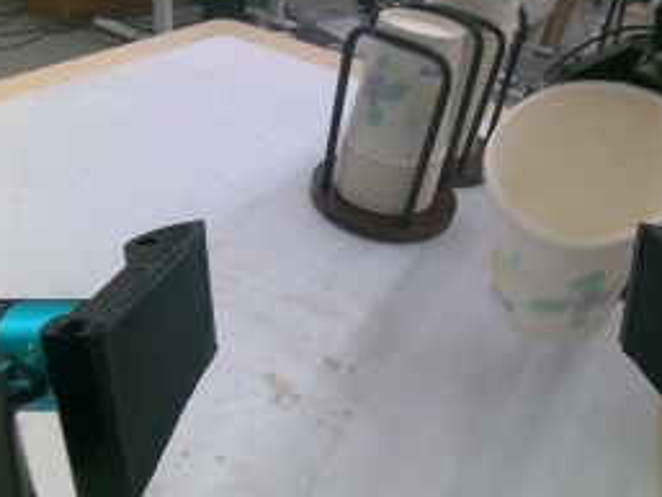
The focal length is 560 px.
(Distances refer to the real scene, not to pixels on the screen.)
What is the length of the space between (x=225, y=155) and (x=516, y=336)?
0.830ft

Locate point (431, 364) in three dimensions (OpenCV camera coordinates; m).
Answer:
(0.053, 0.061, 0.291)

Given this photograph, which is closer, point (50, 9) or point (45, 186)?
point (45, 186)

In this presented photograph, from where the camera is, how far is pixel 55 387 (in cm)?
7.0

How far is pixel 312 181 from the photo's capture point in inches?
16.07

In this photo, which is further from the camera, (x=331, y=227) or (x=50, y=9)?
(x=50, y=9)

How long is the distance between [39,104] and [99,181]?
0.128 m

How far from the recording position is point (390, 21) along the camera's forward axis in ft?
1.066

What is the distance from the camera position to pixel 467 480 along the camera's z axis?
239 millimetres

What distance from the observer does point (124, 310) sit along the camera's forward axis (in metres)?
0.073

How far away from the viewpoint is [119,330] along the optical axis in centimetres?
7.2

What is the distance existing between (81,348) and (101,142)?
15.54 inches

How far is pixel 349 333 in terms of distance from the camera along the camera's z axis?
30.2 centimetres

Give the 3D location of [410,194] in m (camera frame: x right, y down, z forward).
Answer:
(0.052, -0.035, 0.356)

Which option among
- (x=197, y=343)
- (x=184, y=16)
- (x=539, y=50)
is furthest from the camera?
(x=539, y=50)

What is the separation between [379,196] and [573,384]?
165mm

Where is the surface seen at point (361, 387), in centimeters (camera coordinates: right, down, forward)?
(1.6, 6.8, 27.3)

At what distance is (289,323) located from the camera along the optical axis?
302mm

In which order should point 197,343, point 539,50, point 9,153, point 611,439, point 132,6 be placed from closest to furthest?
point 197,343 < point 611,439 < point 9,153 < point 132,6 < point 539,50

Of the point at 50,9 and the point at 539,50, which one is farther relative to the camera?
the point at 539,50

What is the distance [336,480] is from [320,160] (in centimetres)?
27.5

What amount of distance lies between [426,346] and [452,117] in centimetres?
16.5

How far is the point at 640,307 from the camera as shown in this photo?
97 millimetres
